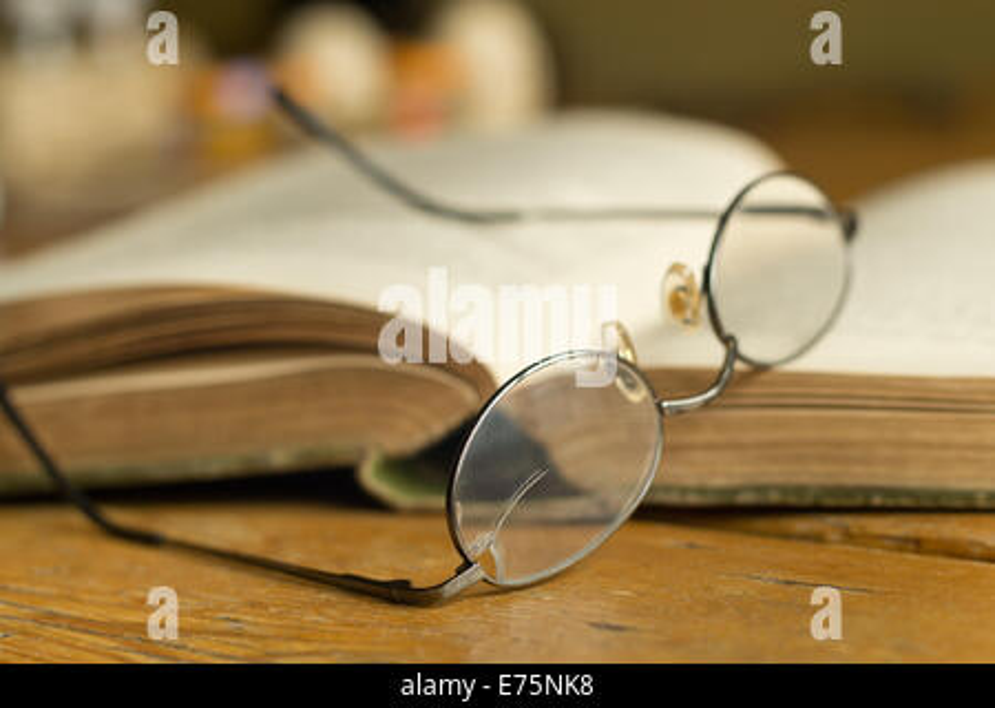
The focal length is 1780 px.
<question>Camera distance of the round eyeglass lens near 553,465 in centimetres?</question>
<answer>29.0</answer>
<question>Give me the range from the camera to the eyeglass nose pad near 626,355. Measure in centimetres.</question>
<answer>29.2</answer>
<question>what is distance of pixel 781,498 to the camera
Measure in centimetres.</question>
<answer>29.8</answer>
